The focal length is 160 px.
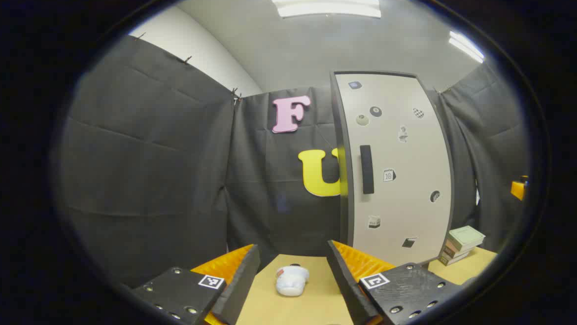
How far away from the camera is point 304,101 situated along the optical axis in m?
1.185

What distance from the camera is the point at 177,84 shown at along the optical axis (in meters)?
0.753

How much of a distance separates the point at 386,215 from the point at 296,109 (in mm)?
1066

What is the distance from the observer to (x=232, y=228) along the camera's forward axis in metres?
1.022

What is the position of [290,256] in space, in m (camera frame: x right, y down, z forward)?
(0.009, 0.731, 0.908)

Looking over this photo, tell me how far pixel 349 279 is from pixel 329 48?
306.5cm

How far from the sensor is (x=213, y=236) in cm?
85.7

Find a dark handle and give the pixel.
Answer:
[366,169]

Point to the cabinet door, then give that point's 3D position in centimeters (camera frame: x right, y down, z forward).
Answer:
[397, 168], at (31.4, 2.0, 37.7)

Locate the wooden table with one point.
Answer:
(293, 311)

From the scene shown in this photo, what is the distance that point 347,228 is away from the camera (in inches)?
16.09

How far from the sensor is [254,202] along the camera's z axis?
1.045m

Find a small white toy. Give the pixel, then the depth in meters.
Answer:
[291, 280], 0.436 meters

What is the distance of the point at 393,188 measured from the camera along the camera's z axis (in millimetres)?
372

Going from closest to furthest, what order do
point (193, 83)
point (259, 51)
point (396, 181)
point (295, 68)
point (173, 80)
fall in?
point (396, 181) < point (173, 80) < point (193, 83) < point (259, 51) < point (295, 68)

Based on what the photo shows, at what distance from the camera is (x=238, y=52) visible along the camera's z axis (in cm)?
208.1

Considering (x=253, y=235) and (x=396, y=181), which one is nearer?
(x=396, y=181)

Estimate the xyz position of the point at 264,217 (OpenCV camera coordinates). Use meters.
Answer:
(-0.163, 0.423, 1.007)

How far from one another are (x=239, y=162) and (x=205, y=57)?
1934 mm

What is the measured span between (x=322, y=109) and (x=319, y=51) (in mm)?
2008

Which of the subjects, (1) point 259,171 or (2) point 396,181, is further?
(1) point 259,171
